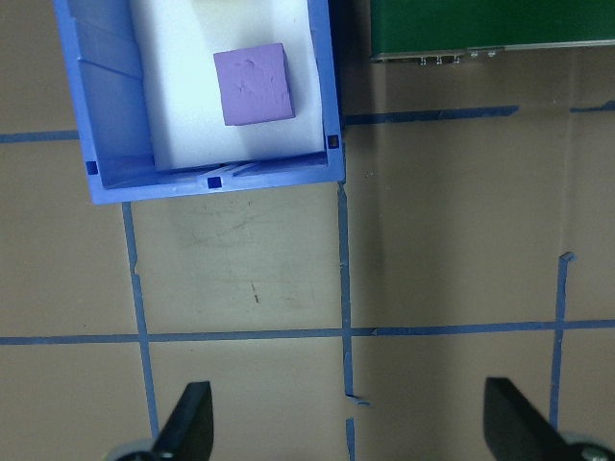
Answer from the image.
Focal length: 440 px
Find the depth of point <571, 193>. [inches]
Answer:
18.4 inches
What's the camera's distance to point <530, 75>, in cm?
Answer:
44.4 centimeters
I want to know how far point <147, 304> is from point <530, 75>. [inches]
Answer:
19.1 inches
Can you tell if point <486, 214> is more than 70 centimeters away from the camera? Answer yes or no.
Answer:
no
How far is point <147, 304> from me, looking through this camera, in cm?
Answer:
52.5 centimeters
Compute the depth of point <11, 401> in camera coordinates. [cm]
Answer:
56.5 centimeters
